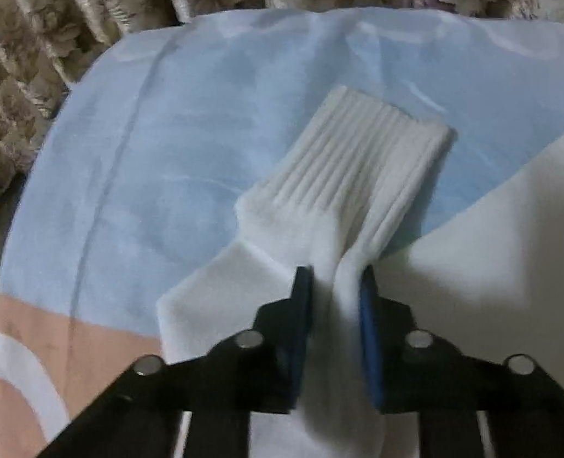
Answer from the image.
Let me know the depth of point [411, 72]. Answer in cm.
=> 17.3 centimetres
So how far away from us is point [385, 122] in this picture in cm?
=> 15.5 centimetres
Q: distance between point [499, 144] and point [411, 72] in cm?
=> 6.9 centimetres
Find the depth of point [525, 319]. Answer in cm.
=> 10.9 centimetres
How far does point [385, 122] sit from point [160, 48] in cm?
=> 17.5 centimetres
